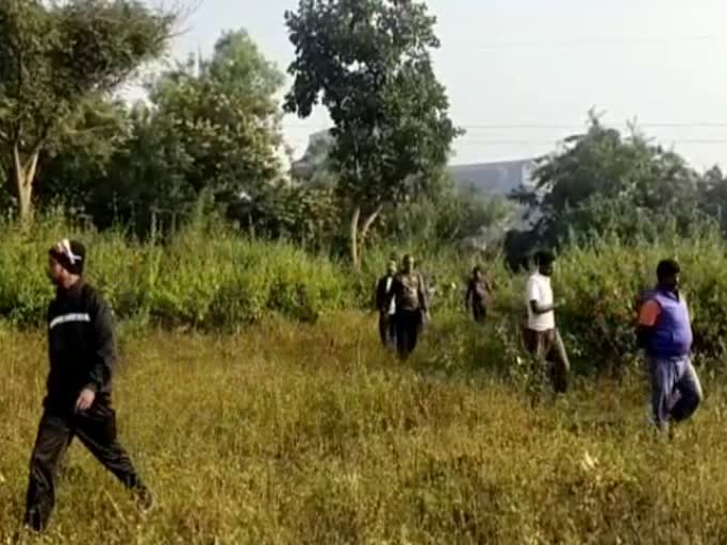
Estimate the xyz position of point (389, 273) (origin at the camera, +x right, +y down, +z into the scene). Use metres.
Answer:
(0.38, 0.01, 14.43)

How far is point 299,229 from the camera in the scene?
33540mm

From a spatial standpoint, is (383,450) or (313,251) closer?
(383,450)

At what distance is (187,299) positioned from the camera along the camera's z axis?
18.5 m

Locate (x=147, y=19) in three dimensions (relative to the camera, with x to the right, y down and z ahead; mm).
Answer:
(-4816, -5635, 21909)

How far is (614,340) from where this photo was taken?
1189 centimetres

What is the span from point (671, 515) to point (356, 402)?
13.2ft

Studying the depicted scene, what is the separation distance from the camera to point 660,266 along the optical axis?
7905mm

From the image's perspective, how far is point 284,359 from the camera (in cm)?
1336

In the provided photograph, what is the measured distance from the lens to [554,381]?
10367 millimetres

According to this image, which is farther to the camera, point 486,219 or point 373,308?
point 486,219

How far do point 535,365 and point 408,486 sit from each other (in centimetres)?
423

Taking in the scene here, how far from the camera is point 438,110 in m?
28.9

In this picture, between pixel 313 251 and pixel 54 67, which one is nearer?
pixel 54 67

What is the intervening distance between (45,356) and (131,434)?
5.79 m

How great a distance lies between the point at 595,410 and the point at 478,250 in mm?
23264

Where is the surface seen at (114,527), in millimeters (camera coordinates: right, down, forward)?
(-1416, 1449, 5587)

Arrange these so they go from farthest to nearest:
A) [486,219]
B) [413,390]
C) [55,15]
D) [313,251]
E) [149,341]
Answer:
[486,219] → [313,251] → [55,15] → [149,341] → [413,390]

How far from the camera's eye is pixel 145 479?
258 inches

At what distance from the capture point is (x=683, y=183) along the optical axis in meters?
42.0

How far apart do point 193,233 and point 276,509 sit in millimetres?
16734

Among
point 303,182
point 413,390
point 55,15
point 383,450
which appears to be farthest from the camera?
point 303,182

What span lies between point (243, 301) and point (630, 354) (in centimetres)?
949
